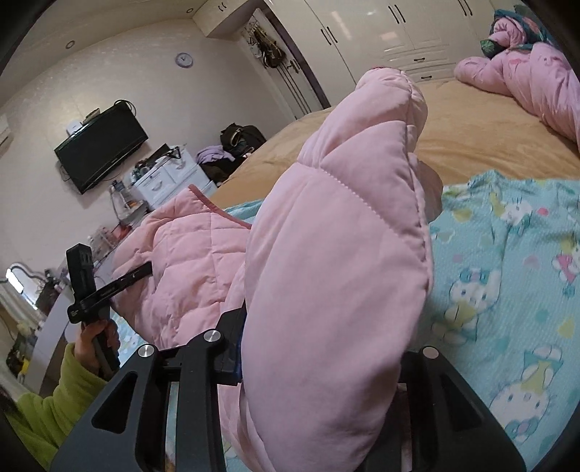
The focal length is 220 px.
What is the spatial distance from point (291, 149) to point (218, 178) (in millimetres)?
1036

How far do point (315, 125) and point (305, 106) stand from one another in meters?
1.980

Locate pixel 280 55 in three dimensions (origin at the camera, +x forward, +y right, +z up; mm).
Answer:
(2081, -100, 2286)

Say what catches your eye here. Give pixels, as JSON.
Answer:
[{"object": "wall television", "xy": [102, 149]}, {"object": "green sleeve", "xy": [65, 392]}]

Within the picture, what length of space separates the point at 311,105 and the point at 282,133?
165.7cm

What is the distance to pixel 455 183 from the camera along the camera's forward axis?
320mm

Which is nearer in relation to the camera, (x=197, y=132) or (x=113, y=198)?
(x=113, y=198)

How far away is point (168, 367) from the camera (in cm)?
6.2

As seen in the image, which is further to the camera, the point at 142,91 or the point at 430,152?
the point at 142,91

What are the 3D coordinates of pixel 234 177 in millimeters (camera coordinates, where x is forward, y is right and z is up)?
(1081, -277, 310)

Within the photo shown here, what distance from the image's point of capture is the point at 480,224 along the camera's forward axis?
23.2 centimetres

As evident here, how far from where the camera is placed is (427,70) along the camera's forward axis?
141.0 centimetres

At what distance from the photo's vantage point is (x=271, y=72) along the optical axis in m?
2.602

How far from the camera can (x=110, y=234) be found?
1.336 m

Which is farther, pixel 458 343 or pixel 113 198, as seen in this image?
pixel 113 198

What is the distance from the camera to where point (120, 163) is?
141.5 centimetres

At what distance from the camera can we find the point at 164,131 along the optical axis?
174.1 cm

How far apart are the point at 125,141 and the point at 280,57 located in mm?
2080
